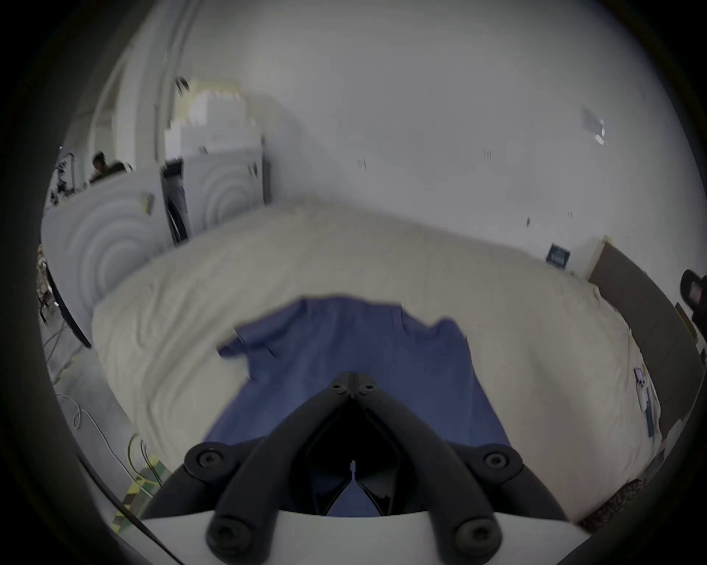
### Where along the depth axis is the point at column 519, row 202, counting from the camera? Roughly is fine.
0.83 m

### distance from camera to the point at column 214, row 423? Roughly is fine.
0.20 m

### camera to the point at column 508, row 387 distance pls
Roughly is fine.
0.28 m

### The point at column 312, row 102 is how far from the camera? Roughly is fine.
0.89 m

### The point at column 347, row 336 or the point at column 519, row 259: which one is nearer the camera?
the point at column 347, row 336

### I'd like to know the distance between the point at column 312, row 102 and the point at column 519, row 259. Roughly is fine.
1.40 m

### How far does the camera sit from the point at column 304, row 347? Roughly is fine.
0.33 m

